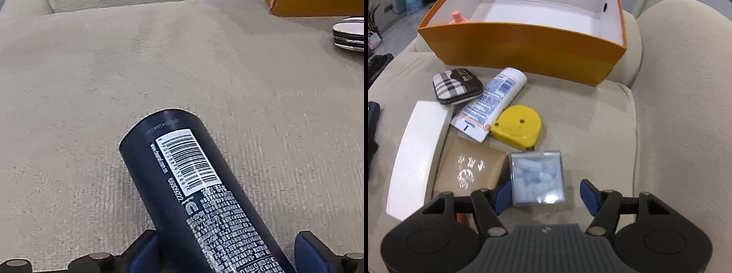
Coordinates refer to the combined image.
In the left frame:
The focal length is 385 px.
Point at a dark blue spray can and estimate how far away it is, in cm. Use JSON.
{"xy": [214, 228], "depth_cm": 12.1}
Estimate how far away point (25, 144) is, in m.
0.193
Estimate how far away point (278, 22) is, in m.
0.268
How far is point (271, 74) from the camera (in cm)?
22.7
